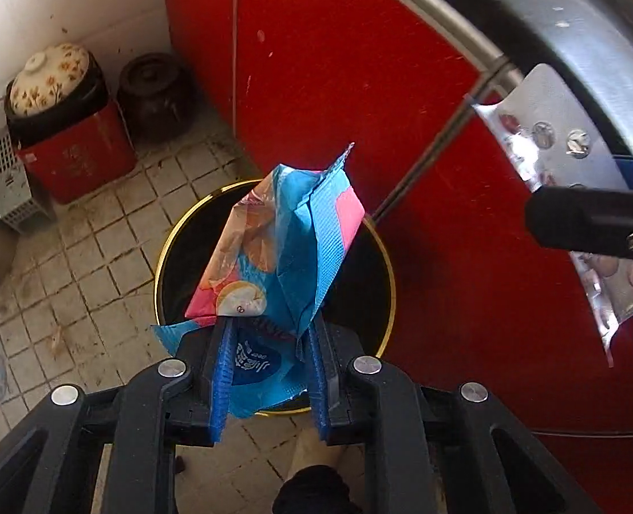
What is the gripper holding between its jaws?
It is holding a crumpled, mostly blue plastic wrapper with pink and orange parts.
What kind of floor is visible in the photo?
The floor is covered in small, light-coloured square tiles that look dirty.
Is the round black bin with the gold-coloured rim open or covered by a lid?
The bin is open, with no lid covering it.
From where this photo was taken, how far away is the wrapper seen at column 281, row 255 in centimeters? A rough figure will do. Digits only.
10
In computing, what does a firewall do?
A firewall monitors network traffic and blocks connections that its rules do not allow.
